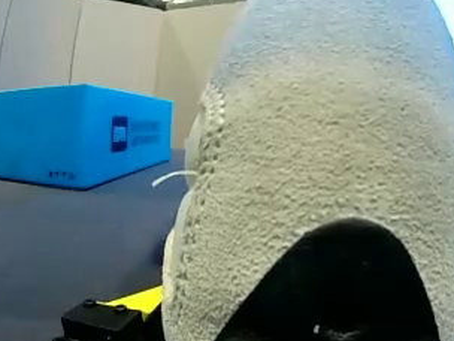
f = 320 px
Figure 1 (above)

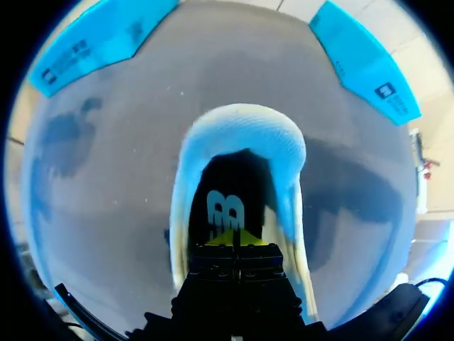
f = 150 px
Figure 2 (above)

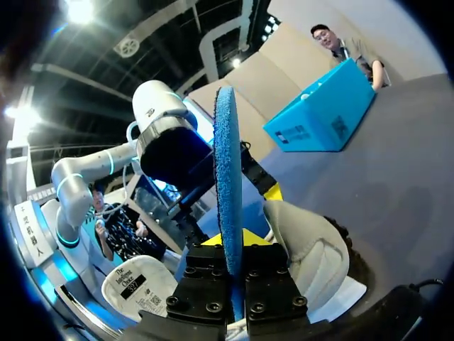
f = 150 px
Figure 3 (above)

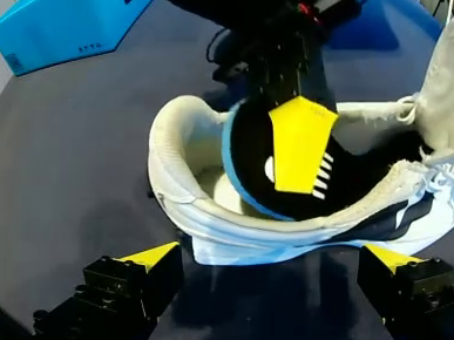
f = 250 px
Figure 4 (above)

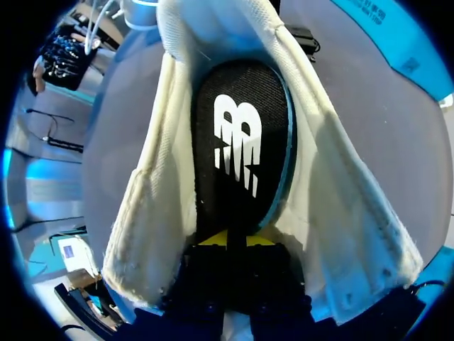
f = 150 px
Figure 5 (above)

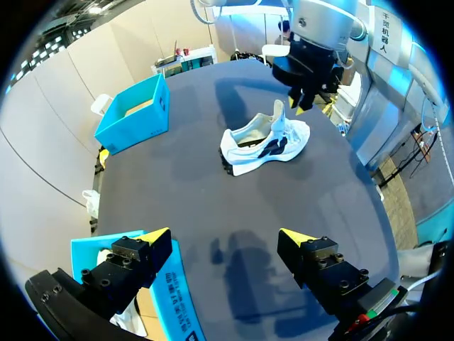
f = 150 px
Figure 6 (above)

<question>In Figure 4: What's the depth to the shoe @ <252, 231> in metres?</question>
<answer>0.109 metres</answer>
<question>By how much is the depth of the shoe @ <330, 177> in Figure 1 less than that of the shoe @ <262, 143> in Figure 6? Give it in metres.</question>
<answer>0.284 metres</answer>
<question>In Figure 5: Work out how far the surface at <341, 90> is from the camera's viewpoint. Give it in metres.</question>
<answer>0.117 metres</answer>
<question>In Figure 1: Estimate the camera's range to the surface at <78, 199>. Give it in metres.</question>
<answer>0.359 metres</answer>
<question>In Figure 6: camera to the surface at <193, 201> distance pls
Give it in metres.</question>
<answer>0.385 metres</answer>
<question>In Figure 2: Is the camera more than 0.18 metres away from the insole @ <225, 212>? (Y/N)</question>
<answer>N</answer>
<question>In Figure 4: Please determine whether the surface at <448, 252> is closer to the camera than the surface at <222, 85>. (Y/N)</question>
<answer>Y</answer>
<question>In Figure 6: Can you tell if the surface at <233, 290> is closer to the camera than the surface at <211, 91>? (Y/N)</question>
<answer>Y</answer>
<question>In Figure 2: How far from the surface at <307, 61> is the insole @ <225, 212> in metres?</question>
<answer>0.305 metres</answer>
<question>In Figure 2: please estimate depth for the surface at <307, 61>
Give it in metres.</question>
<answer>0.205 metres</answer>
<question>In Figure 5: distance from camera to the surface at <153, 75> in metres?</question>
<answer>0.164 metres</answer>
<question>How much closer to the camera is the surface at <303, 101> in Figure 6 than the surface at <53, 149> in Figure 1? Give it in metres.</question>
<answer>0.145 metres</answer>
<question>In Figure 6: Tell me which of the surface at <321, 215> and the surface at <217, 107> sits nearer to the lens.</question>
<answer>the surface at <321, 215></answer>
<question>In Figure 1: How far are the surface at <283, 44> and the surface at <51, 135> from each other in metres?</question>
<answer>0.433 metres</answer>
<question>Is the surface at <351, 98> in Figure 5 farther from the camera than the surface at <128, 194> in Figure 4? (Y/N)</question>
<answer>N</answer>
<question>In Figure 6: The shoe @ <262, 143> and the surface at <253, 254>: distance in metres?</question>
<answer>0.259 metres</answer>
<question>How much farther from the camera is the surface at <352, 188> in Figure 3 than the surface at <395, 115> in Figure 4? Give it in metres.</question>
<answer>0.071 metres</answer>
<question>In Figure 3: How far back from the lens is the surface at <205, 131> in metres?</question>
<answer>1.760 metres</answer>
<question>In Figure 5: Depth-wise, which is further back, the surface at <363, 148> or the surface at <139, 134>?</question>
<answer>the surface at <139, 134></answer>
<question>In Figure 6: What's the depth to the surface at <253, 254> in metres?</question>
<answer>0.301 metres</answer>
